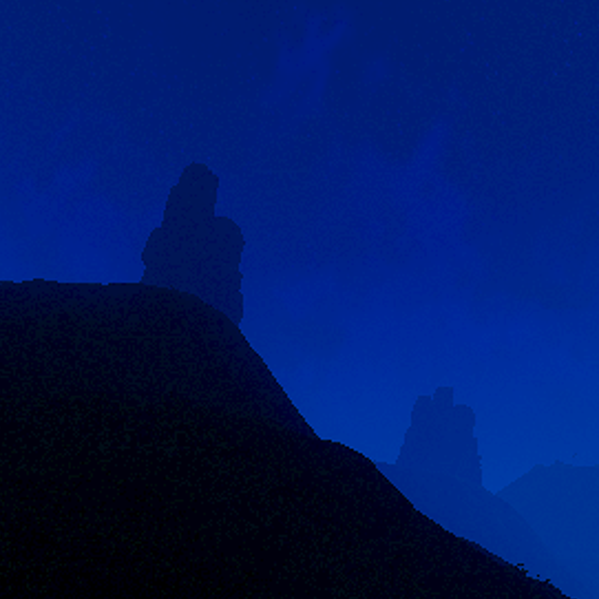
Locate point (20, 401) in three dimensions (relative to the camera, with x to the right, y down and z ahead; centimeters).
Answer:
(-1077, 395, 2589)

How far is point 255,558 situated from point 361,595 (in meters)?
5.64

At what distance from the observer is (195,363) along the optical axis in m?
40.2

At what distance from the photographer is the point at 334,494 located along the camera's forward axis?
2710 centimetres

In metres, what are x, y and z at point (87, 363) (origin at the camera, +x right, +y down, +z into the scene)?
(-10.78, 3.26, 34.76)

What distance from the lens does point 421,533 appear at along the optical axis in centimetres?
2903

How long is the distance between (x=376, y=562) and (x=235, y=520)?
22.9 feet

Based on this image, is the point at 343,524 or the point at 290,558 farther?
the point at 343,524

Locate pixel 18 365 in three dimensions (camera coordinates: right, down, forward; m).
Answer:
(-12.47, 2.94, 29.80)

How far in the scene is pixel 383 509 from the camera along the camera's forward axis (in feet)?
93.5

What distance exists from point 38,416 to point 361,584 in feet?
42.4

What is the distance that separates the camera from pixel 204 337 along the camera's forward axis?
44135 mm

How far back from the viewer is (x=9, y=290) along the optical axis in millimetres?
43106

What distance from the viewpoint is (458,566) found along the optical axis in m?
28.3

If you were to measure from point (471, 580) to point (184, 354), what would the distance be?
19.6 meters

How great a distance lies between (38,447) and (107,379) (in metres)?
12.0

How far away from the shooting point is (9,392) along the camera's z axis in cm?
2655

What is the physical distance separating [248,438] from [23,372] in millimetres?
10367

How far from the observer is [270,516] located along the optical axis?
2345cm
